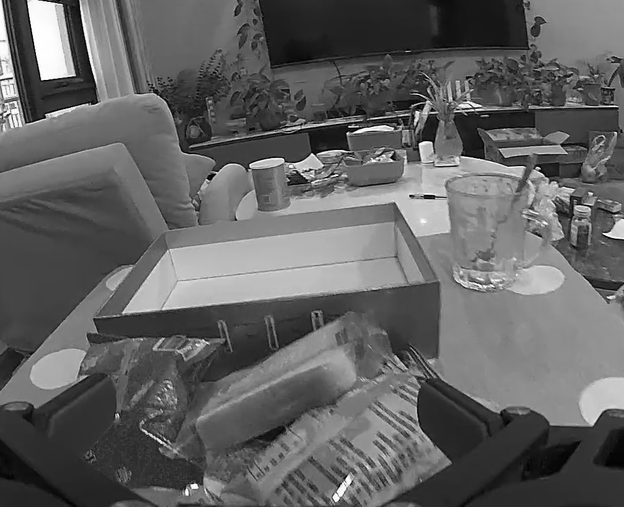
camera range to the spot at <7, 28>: 1.501 metres.
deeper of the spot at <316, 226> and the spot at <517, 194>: The spot at <316, 226>.
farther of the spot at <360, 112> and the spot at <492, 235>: The spot at <360, 112>.
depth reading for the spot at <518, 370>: 0.317 metres.
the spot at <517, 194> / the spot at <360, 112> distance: 2.242 metres.
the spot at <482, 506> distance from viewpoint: 0.055 metres.
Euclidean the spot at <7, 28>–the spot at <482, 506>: 2.215 metres.
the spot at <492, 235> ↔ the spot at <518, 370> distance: 0.139 metres.
